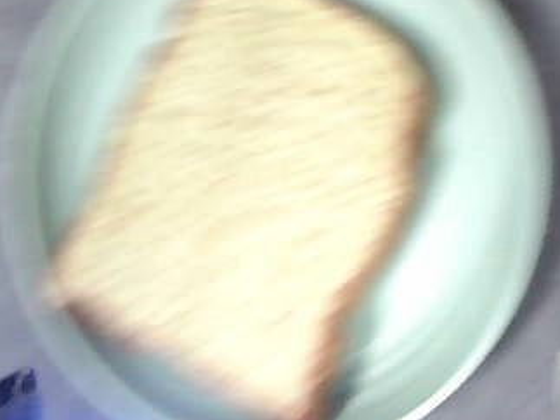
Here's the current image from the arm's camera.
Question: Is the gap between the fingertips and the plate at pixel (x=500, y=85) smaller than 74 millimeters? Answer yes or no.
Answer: no

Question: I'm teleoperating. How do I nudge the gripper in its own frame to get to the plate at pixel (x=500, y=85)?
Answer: right: 60 millimeters, up: 29 millimeters, forward: 126 millimeters

